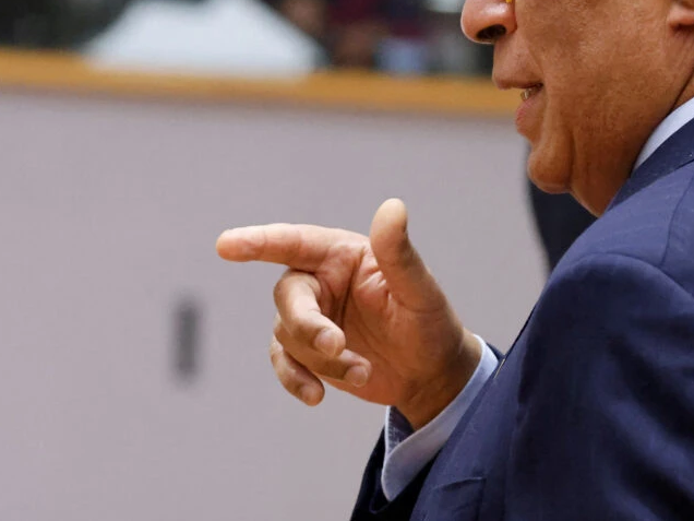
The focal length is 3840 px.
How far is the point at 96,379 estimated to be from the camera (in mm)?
9000

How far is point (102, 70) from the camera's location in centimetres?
900

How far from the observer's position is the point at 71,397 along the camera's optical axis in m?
9.04

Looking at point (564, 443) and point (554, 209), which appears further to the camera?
point (554, 209)

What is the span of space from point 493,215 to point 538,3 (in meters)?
5.66

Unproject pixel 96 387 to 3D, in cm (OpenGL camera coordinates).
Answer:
(-59, -30, -901)

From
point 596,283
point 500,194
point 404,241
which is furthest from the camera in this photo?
point 500,194

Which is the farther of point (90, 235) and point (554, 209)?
point (90, 235)

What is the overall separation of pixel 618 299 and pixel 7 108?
694 centimetres

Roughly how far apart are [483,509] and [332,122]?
625 cm

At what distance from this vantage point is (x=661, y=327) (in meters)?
2.21

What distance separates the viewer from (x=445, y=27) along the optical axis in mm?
8828

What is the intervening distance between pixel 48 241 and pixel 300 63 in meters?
0.74

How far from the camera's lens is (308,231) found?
130 inches

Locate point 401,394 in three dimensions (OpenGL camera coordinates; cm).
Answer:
(5, -12, -341)

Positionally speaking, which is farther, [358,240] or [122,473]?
[122,473]

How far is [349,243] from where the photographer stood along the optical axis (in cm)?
334

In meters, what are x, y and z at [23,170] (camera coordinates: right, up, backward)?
(-0.77, 0.21, -9.10)

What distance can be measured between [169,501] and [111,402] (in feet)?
0.91

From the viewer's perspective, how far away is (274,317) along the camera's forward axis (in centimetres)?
857

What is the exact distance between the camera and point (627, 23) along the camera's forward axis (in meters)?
2.64

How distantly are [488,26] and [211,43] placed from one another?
6201 millimetres

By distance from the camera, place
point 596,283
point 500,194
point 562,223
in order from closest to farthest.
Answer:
point 596,283 < point 562,223 < point 500,194
